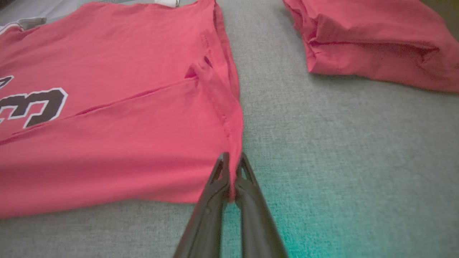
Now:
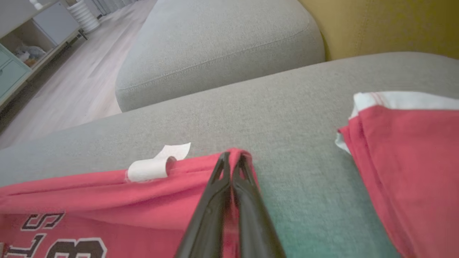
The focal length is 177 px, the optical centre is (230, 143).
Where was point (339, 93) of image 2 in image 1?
out of view
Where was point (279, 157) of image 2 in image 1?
[230, 9]
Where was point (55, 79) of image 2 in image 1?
out of view
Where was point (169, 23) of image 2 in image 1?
out of view
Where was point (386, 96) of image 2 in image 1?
out of view
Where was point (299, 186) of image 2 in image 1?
[242, 19]
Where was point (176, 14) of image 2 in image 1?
out of view
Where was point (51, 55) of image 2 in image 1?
out of view
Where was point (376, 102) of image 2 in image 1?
out of view
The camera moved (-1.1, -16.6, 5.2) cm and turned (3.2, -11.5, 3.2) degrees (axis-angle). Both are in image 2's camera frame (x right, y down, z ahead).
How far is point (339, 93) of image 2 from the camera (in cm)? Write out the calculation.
In image 1: out of view, so can't triangulate
Depth by eye ≈ 19.9 cm
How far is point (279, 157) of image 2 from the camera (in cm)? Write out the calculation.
In image 1: (230, 9)
Lens distortion: small
Without the rotation = (230, 9) rotated by (-3.2, 11.5, -3.2) degrees = (258, 21)
Parallax in y = 21 − 157 = -136 px
Pixels from centre = 21 − 143 = -122 px
Depth = (focal length × move down − pixels from centre × move ahead) / parallax = (177 × (-16.6) − (-122) × 5.2) / (-136) = (-2938.2 − (-634.4)) / (-136) = -2303.8 / (-136) = 16.9 cm
